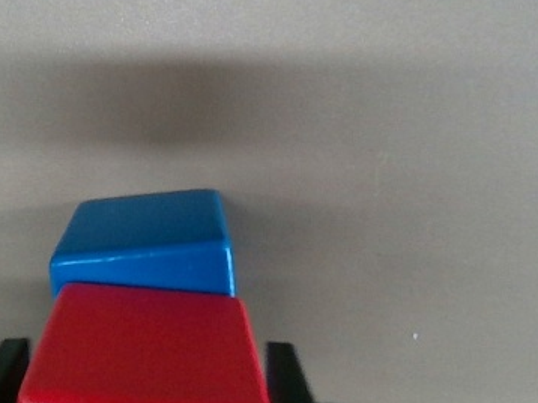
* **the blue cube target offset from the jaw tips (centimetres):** left 0.0, up 3.6, back 0.1
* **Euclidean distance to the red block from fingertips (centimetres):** 4.8
